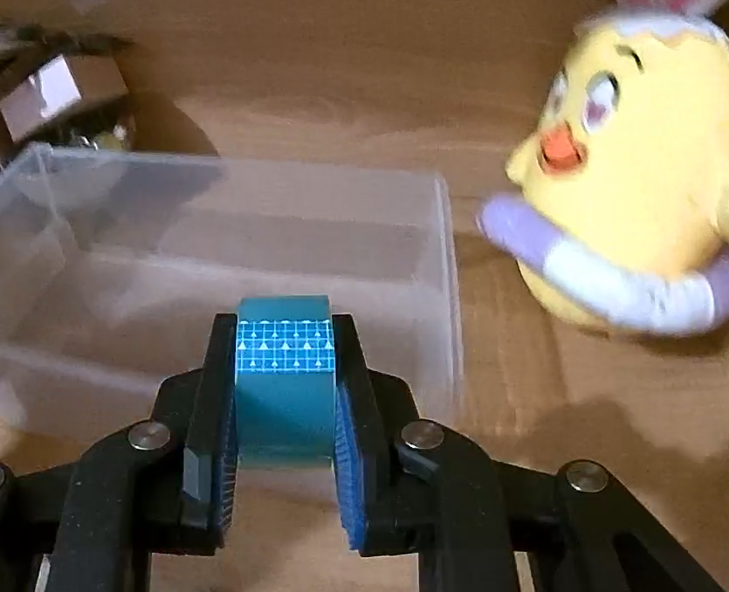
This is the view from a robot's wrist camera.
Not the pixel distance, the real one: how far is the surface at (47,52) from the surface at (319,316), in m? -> 0.328 meters.
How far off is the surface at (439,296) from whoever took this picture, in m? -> 0.235 meters.
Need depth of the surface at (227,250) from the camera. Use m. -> 0.327 meters.
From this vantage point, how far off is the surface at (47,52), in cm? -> 29.7 centimeters.
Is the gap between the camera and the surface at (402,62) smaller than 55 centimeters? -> Yes.
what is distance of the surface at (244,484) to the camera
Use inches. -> 9.0 inches.
